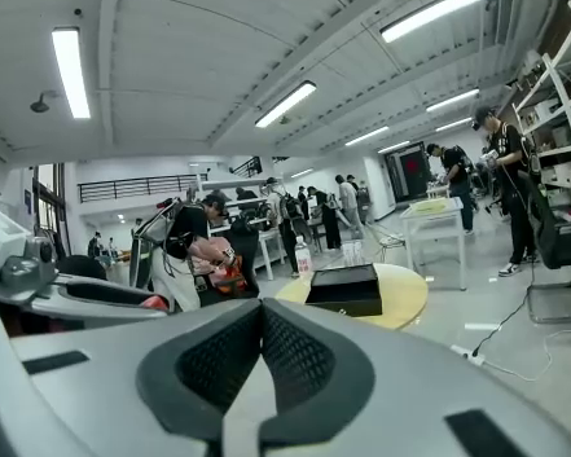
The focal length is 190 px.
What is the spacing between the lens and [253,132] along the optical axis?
3746mm

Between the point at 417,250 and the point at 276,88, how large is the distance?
2.888 metres

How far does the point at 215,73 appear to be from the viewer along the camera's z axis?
6.039ft

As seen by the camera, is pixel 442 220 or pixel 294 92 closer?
pixel 442 220

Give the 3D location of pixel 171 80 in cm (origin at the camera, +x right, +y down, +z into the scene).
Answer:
(-135.5, -175.9, 172.3)

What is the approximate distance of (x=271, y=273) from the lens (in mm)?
3161

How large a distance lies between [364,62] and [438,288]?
299.8 cm

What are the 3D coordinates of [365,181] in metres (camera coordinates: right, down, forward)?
(2.072, -1.157, 4.773)

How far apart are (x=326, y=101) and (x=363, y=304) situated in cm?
367.6

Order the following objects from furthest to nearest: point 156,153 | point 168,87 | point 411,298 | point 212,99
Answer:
1. point 156,153
2. point 212,99
3. point 168,87
4. point 411,298

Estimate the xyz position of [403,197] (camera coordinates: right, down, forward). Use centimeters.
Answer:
(340.1, -82.4, 519.7)

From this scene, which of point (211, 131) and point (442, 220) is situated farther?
point (211, 131)

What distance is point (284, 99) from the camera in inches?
88.64

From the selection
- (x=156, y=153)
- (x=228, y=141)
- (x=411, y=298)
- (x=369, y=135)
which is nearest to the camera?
(x=411, y=298)

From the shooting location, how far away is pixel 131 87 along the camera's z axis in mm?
1549

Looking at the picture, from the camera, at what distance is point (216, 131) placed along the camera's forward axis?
3.281 m

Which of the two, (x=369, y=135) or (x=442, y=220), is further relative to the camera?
(x=369, y=135)

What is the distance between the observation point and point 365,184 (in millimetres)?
4787

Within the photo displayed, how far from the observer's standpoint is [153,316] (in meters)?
0.119

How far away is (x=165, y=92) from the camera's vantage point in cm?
181.6

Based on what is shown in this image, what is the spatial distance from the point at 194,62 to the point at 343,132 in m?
4.033

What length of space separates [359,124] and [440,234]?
13.245ft

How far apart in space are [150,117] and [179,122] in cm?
49.5
